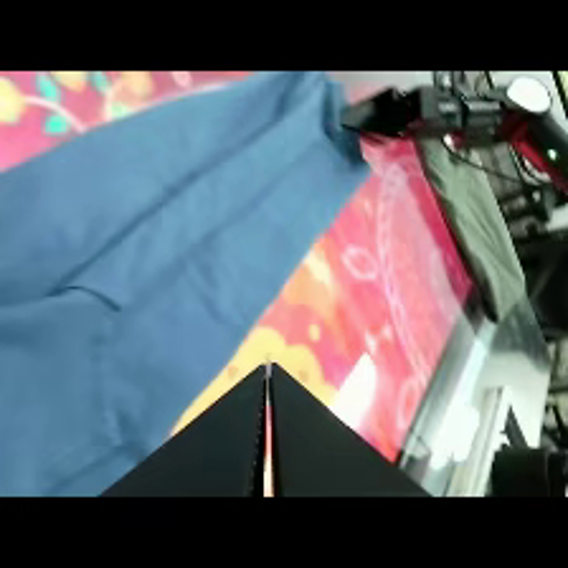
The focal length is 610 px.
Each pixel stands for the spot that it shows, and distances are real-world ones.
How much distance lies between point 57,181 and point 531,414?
0.973 metres

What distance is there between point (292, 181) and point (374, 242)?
0.177m

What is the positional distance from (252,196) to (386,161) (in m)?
0.336

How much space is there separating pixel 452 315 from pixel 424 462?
0.257 m

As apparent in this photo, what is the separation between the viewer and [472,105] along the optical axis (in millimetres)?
634

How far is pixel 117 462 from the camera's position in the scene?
1.220ft

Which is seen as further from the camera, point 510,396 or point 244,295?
point 510,396

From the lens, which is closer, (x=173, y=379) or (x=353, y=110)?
(x=173, y=379)

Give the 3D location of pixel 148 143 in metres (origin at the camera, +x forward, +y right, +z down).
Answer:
(0.450, -0.086, -0.112)

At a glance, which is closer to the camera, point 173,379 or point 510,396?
point 173,379

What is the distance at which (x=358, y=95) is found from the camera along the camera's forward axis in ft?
2.585

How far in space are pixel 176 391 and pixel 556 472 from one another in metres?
0.568

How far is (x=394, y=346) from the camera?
73.0 cm

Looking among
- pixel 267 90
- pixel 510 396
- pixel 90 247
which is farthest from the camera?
pixel 510 396

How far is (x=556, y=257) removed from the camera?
6.433 ft

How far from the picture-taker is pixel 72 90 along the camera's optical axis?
0.416m

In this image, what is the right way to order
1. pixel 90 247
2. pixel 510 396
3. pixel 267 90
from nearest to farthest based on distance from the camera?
pixel 90 247 → pixel 267 90 → pixel 510 396

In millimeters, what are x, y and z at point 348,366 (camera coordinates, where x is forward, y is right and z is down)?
(639, 88, 76)

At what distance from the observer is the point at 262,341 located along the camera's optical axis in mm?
532

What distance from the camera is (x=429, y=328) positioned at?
819mm

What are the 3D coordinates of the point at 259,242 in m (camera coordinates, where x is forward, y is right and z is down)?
(0.543, -0.004, -0.046)

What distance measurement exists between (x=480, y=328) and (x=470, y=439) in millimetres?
207

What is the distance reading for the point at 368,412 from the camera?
65.4cm
